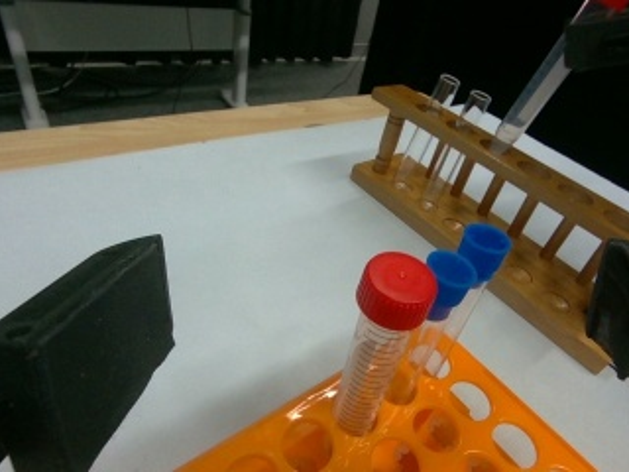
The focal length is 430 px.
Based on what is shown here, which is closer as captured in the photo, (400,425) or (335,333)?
(400,425)

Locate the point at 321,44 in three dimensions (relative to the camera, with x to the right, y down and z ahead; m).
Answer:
(0.043, -1.116, 2.472)

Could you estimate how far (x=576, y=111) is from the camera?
0.936 m

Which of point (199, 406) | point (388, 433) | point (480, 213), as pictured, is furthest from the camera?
point (480, 213)

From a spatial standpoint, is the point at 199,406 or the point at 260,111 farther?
the point at 260,111

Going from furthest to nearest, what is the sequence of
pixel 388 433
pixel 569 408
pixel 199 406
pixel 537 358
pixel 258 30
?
pixel 258 30 → pixel 537 358 → pixel 569 408 → pixel 199 406 → pixel 388 433

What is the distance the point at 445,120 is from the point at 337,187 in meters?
0.109

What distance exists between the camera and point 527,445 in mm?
211

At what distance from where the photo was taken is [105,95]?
5.774 feet

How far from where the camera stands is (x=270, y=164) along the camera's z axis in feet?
1.250

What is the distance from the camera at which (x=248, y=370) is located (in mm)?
221

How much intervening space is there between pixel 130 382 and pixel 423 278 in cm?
7.5

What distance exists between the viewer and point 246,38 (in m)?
1.686

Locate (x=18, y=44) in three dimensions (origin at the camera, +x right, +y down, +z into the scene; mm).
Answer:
(-894, -582, 1328)

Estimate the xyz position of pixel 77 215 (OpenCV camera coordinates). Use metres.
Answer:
(-0.157, -0.014, 0.290)

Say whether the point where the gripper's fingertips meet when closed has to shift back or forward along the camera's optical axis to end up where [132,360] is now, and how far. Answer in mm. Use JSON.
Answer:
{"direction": "back", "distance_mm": 36}

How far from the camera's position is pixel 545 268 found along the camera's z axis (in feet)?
0.999

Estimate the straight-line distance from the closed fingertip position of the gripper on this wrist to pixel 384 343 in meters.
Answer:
0.026

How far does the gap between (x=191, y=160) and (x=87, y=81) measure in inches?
69.98

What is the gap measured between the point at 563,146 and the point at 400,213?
33.68 inches

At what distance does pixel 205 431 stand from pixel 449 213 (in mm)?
240

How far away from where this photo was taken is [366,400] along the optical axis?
5.47 inches

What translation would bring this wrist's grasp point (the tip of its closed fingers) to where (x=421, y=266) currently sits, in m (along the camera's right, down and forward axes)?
(0.014, 0.002, 0.007)

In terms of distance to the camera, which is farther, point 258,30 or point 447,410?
point 258,30

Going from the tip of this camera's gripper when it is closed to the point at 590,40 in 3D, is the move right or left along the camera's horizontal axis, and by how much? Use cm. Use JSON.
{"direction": "right", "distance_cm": 13.0}

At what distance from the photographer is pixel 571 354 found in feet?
0.857

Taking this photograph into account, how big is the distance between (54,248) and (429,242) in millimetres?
256
